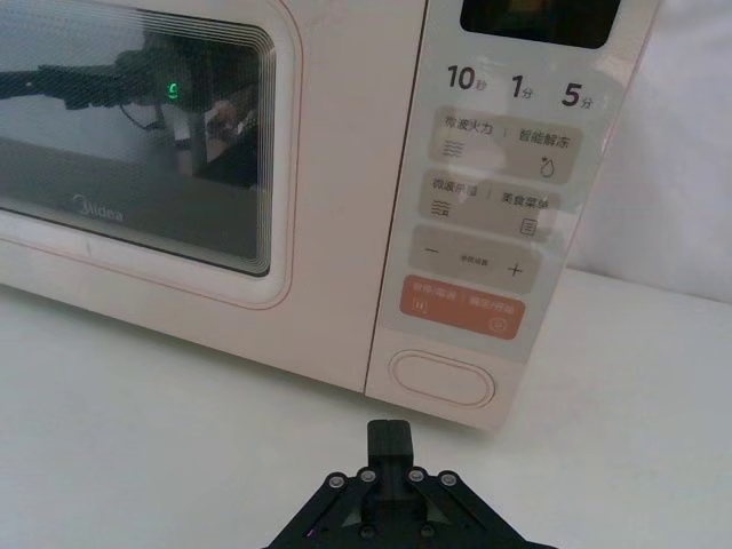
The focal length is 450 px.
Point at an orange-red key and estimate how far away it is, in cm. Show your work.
Position in the image: (462, 307)
Endpoints: (403, 293), (521, 322)
Span in the image = √((521 − 403)² + (322 − 293)²) = 122 px
Actual span ≈ 5.9 cm
Distance from the camera = focal length × actual span ÷ span in the image = 450 × 5.9 ÷ 122 = 21.8 cm
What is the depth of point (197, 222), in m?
0.26
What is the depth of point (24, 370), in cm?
27.4
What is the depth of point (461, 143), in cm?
19.0
